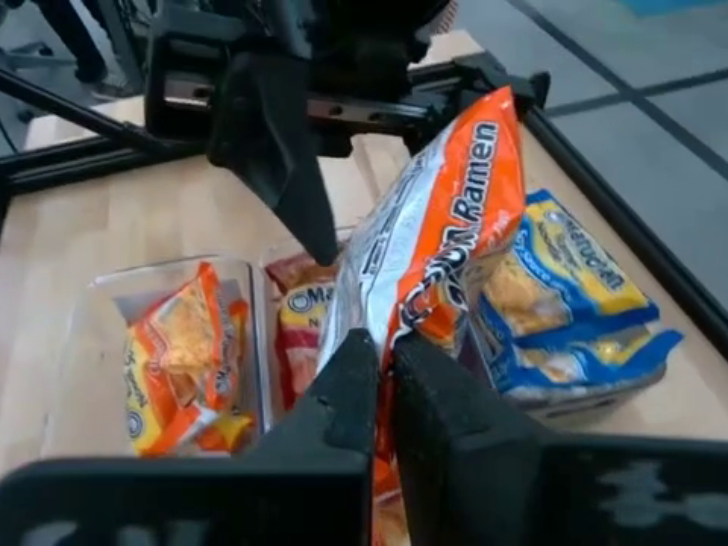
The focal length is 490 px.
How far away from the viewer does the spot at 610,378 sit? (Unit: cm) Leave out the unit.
33.2

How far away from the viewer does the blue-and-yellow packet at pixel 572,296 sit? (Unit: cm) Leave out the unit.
38.8

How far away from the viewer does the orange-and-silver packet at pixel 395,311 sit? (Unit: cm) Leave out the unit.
10.4

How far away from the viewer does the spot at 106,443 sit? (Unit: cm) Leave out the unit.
42.9

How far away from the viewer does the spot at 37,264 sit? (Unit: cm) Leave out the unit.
57.0

